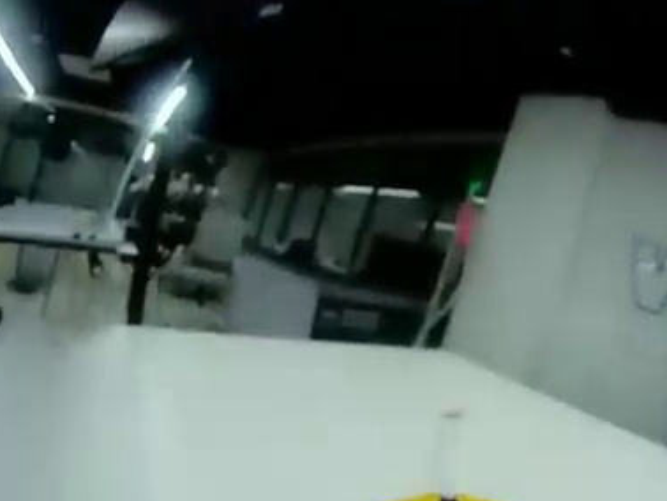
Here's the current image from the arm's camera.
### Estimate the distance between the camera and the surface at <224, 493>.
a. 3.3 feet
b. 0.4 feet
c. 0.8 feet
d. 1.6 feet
c. 0.8 feet

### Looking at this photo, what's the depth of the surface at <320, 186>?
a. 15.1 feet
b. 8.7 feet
a. 15.1 feet

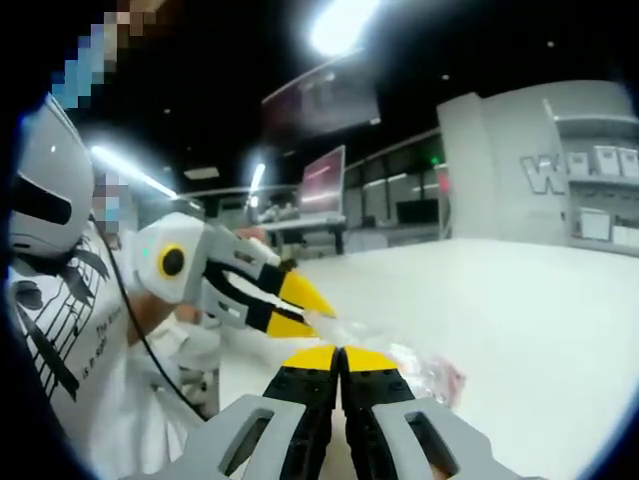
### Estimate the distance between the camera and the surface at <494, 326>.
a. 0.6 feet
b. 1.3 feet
a. 0.6 feet

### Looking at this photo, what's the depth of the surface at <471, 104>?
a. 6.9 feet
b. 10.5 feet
a. 6.9 feet

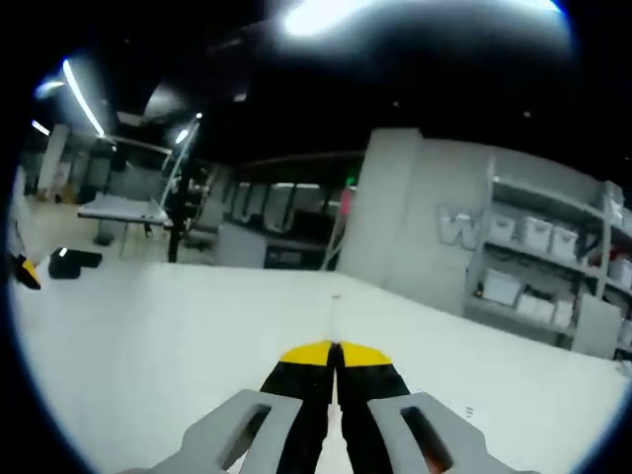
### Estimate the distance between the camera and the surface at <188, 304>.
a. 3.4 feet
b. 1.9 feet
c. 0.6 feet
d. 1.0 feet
d. 1.0 feet

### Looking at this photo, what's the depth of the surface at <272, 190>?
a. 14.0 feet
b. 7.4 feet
a. 14.0 feet

